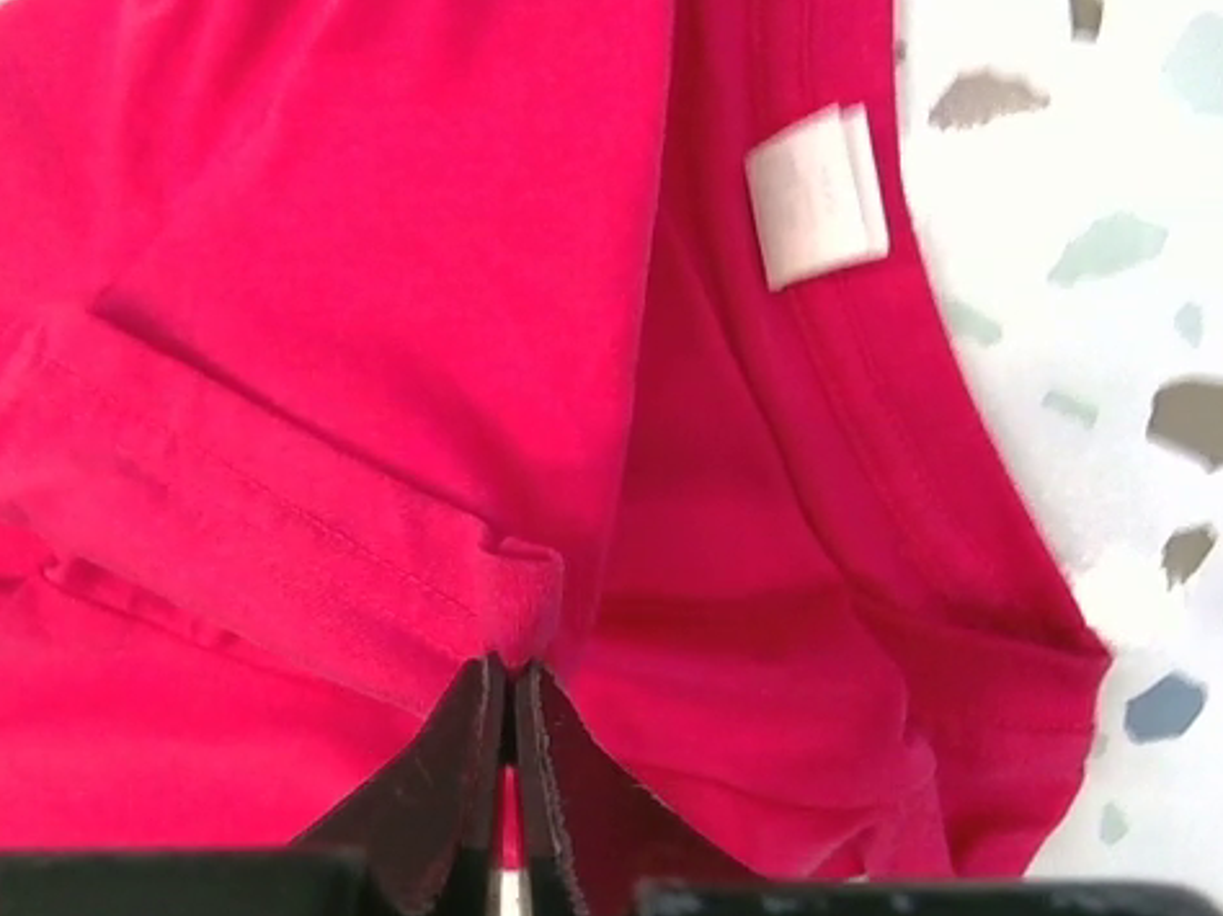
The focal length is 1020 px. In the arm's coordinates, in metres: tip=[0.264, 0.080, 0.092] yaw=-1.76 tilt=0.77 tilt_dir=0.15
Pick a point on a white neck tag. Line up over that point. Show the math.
White neck tag: pixel (816, 194)
Where the gripper would land: (573, 630)
Gap right in the image ≈ 0.039 m
Gap up in the image ≈ 0.079 m
Image right, in the arm's axes = (cos(yaw), sin(yaw)) = (cos(-1.76), sin(-1.76)) = (-0.188, -0.982)
Image up, in the arm's axes = (-sin(yaw), cos(yaw)) = (0.982, -0.188)
Move = gap right × image right + gap up × image up = 0.039 × (-0.188, -0.982) + 0.079 × (0.982, -0.188) = (0.070, -0.053) m
Goal = tip + move = (0.264, 0.080) + (0.070, -0.053) = (0.334, 0.027) m
Distance to move = √(0.070² + (-0.053)²) = 0.088 m
Lined up already (within 0.02 m)? 0.088 ≥ 0.02, so no
